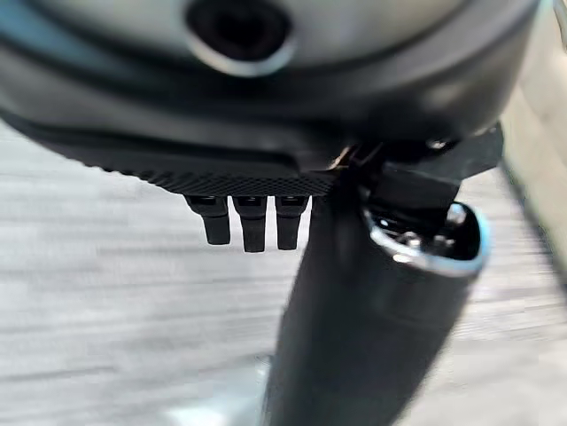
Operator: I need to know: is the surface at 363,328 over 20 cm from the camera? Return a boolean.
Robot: false
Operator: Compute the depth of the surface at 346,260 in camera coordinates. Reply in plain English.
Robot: I'd estimate 7.1 cm.
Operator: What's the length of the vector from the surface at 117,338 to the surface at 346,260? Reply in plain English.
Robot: Looks like 58.5 cm.
